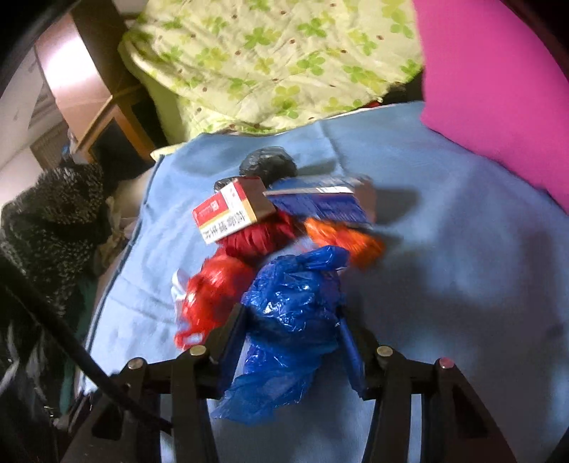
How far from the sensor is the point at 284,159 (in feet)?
0.834

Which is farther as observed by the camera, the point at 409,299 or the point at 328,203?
the point at 328,203

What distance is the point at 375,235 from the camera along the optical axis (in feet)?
0.641

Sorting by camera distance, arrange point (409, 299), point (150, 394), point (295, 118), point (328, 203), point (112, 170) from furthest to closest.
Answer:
point (112, 170) > point (295, 118) > point (328, 203) > point (409, 299) > point (150, 394)

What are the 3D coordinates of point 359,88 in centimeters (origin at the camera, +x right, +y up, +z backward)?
(21.8, 49.6, -50.3)

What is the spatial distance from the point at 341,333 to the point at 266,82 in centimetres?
75.7

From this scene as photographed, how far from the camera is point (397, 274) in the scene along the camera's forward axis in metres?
0.162

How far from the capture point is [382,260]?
176 millimetres

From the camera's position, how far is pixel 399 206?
205mm

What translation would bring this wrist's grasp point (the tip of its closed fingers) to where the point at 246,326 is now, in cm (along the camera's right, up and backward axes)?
(-2.3, -0.4, 1.9)

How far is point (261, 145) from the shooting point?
48.5cm

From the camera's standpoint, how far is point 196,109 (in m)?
0.691

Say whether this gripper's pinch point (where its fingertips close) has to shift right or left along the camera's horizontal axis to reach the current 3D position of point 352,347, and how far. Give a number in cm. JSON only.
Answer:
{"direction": "right", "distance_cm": 2.6}

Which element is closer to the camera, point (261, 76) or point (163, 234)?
point (163, 234)

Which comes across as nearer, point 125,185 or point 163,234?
point 163,234

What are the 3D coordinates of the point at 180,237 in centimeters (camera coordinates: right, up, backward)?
(-19.0, 2.4, -35.0)

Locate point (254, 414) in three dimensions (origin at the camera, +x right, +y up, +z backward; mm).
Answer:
(-18, -86, -91)

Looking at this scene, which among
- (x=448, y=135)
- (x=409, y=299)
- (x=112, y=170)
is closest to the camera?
(x=409, y=299)

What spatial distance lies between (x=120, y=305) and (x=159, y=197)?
0.962ft

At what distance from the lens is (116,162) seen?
2.300 ft

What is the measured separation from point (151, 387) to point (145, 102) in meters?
1.073

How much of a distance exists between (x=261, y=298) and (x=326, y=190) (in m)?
0.101

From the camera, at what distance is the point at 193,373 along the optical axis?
0.063 metres

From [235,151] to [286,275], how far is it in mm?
453

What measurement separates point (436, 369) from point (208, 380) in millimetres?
87

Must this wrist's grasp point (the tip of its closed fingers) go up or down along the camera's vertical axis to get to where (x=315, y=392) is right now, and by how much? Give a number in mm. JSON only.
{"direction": "down", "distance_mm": 64}

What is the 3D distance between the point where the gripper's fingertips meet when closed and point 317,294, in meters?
0.027
